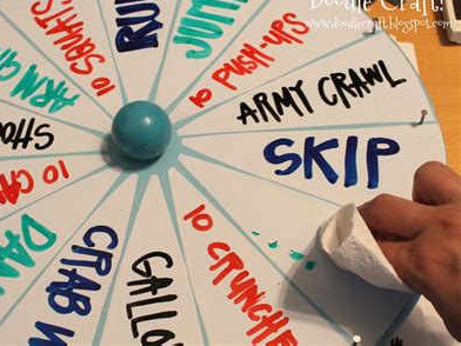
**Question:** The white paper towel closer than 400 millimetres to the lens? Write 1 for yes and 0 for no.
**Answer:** 0

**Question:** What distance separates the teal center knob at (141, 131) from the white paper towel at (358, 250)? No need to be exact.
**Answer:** 164 millimetres

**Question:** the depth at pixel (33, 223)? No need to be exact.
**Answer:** 638 millimetres

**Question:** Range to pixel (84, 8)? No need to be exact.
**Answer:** 721 millimetres

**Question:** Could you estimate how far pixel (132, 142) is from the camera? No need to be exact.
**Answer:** 633 millimetres

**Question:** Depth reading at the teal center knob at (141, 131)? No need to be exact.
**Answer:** 631 millimetres

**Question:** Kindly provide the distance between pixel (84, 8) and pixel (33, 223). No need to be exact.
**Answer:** 180 millimetres

